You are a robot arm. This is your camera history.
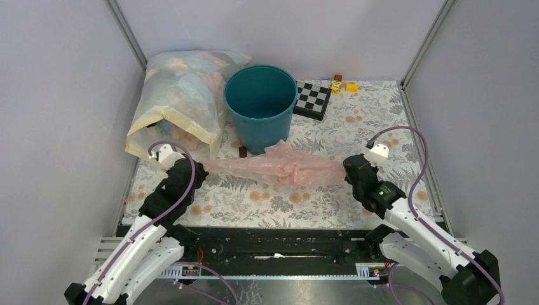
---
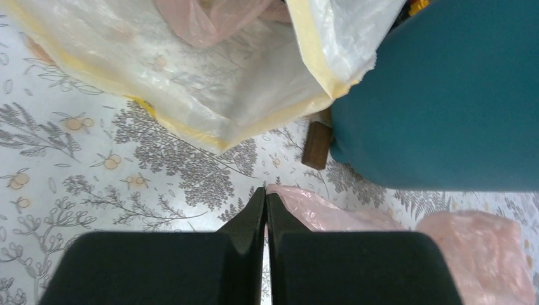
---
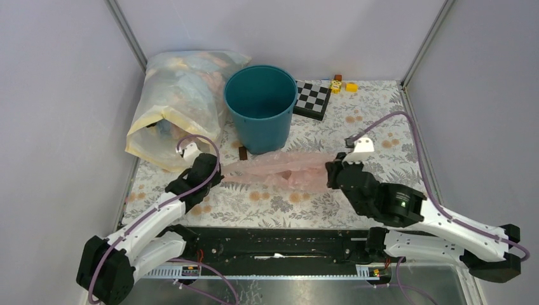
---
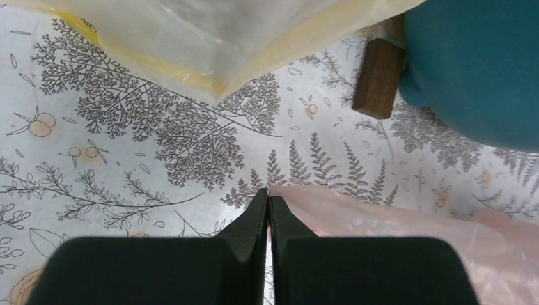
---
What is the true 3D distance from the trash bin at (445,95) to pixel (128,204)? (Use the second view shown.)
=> 30.0 cm.
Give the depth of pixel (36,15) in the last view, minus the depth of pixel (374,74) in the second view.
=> -12.0 cm.
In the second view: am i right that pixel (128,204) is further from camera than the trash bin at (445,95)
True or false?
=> True.
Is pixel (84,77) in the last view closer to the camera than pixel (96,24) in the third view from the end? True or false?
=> True.
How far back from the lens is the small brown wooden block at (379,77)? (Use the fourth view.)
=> 23.9 cm.
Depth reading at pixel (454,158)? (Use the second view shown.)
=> 24.4 cm.
